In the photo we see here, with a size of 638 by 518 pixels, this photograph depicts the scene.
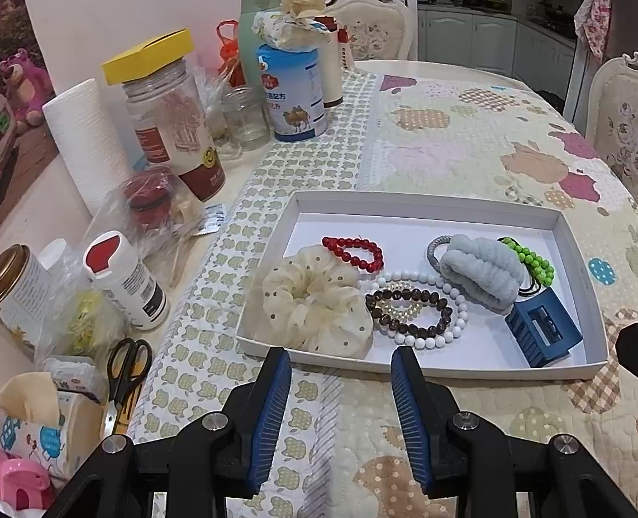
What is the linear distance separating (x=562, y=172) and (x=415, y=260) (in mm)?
335

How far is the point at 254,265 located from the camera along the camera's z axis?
0.390m

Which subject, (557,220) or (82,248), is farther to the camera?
(557,220)

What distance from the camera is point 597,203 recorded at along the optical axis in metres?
0.388

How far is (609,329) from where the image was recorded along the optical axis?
26.0 centimetres

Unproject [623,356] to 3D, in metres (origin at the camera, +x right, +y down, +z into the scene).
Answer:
(0.120, 0.038, 0.092)

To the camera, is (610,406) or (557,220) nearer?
(610,406)

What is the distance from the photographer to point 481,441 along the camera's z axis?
0.065 meters

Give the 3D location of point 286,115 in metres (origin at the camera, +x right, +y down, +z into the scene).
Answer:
(-0.058, -0.244, 0.546)

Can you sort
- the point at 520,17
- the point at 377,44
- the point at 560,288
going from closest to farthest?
the point at 560,288 → the point at 377,44 → the point at 520,17

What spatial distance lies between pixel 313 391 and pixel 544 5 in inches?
144.58

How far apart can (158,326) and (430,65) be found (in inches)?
37.38

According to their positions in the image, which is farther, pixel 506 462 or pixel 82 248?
pixel 82 248

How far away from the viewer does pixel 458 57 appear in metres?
2.703

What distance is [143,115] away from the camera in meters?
0.386

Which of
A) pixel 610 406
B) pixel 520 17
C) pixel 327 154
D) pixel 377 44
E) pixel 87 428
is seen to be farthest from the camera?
pixel 520 17

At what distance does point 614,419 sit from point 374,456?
0.229m

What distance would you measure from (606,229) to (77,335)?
671 millimetres

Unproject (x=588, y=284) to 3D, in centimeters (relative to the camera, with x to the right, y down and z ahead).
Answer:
(27.3, 2.5, 27.0)

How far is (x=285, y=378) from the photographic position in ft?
0.363

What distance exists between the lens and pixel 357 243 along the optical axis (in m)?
0.378

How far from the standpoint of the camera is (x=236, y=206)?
47.3cm

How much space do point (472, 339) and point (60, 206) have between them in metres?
0.518
